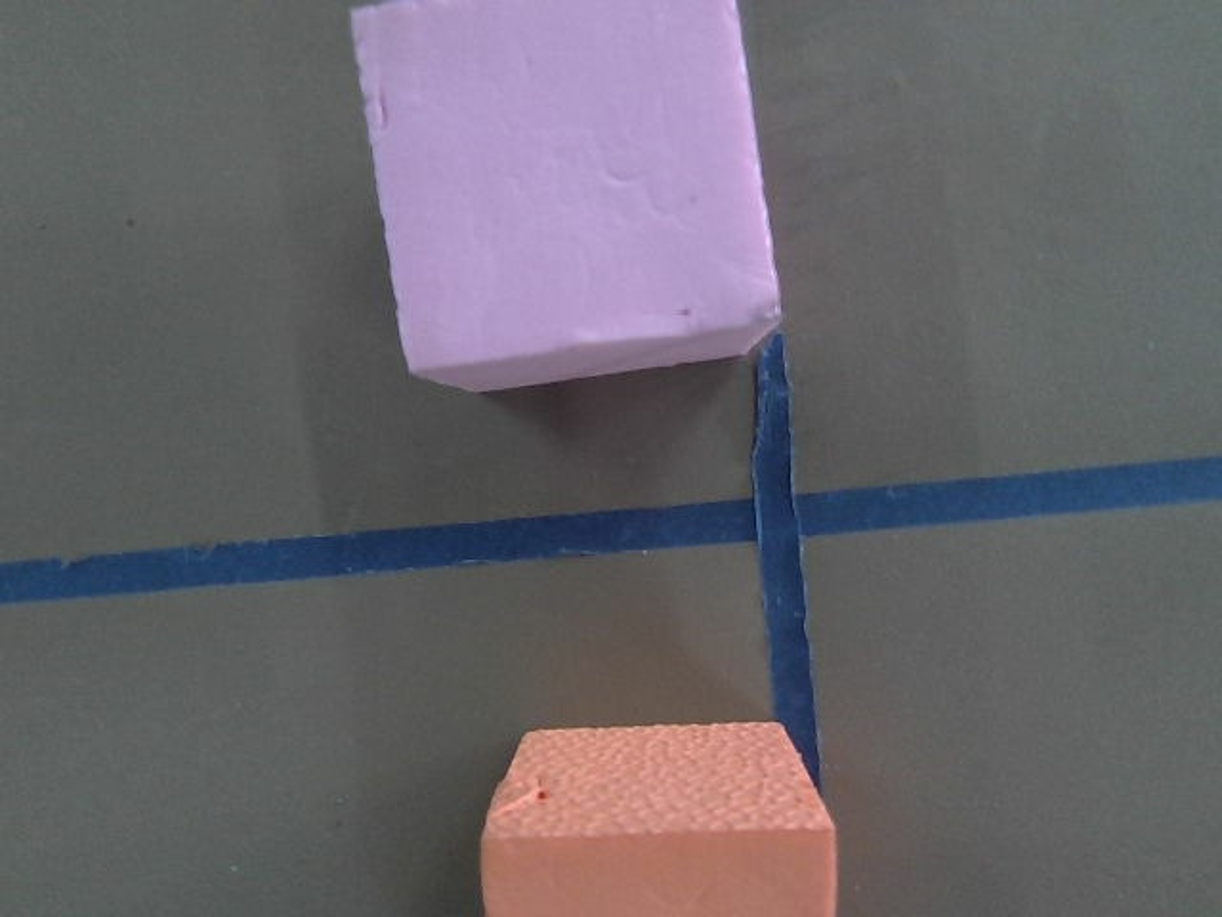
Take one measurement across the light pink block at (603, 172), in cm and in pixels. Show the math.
Actual span ≈ 6.1 cm
Opposite edges: (380, 204), (754, 151)
Span in pixels = √((754 - 380)² + (204 - 151)²) = 378 px
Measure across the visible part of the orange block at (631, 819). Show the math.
Actual span ≈ 5.6 cm
Opposite edges: (487, 819), (829, 819)
Span in pixels = 829 - 487 = 342 px
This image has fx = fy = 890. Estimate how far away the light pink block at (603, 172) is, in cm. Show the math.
Depth = focal length · actual span / span in pixels = 890 · 6.1 / 378 = 14.4 cm
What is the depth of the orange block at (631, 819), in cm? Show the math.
Depth = focal length · actual span / span in pixels = 890 · 5.6 / 342 = 14.6 cm
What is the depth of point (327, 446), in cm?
20.6
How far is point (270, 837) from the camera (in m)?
0.21
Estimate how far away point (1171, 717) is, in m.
0.20
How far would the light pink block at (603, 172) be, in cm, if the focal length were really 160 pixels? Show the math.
Depth = focal length · actual span / span in pixels = 160 · 6.1 / 378 = 2.6 cm
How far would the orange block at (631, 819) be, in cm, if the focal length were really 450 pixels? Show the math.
Depth = focal length · actual span / span in pixels = 450 · 5.6 / 342 = 7.4 cm
